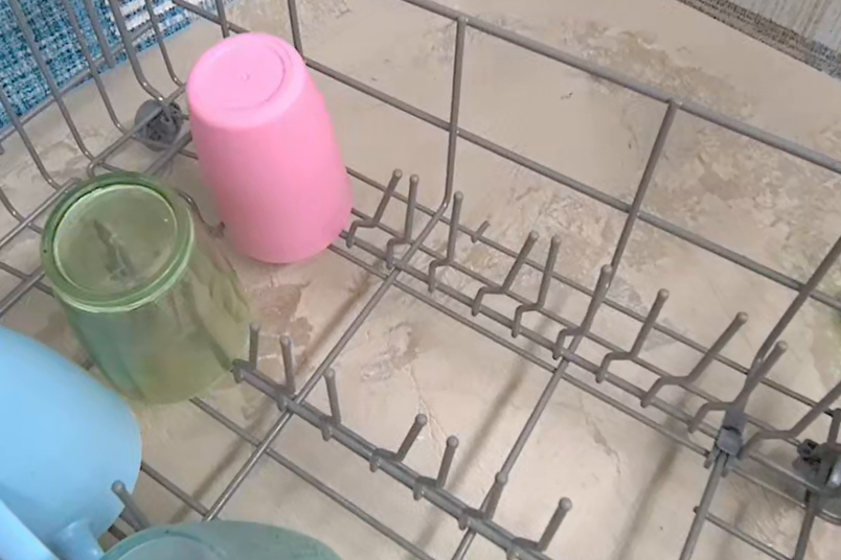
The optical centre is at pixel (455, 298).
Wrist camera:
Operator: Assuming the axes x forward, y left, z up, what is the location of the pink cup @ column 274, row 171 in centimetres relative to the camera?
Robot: (35.0, 7.2, 5.2)
